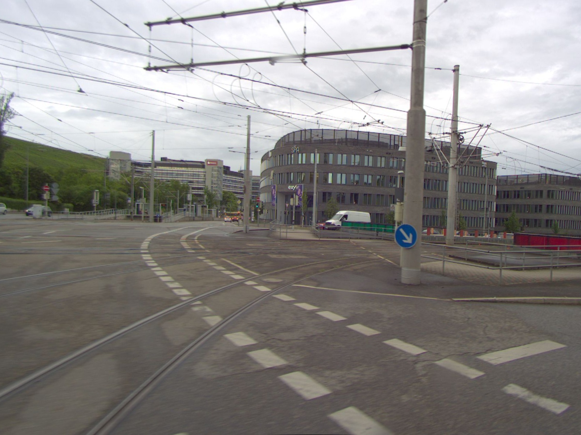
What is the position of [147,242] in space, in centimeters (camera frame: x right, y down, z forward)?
(-452, 76, 1167)

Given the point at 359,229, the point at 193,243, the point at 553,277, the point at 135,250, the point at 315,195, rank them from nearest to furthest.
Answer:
the point at 135,250 < the point at 553,277 < the point at 193,243 < the point at 359,229 < the point at 315,195

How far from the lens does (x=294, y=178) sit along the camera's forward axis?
234 ft

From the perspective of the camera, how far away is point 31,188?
233 ft

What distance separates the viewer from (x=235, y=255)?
33.4ft

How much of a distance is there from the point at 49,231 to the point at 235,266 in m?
8.43

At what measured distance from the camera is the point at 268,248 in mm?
13430

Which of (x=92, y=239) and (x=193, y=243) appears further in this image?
(x=193, y=243)

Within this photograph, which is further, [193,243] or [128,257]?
[193,243]

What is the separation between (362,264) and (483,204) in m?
63.8

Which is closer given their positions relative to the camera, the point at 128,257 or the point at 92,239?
the point at 128,257

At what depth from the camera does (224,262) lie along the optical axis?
8.64 metres

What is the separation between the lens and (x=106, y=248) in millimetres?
9264

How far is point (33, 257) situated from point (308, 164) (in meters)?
64.8

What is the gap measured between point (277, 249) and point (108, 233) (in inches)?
257

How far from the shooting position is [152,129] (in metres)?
44.6

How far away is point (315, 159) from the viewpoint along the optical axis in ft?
229

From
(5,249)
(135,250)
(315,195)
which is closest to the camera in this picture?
(5,249)

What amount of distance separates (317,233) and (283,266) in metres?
18.0

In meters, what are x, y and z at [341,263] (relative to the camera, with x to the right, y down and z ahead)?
(1.49, 1.29, 10.31)

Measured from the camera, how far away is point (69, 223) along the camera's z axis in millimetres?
17404

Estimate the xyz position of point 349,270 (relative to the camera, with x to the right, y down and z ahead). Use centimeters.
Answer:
(148, 129, 891)

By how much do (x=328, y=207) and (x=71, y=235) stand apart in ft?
194
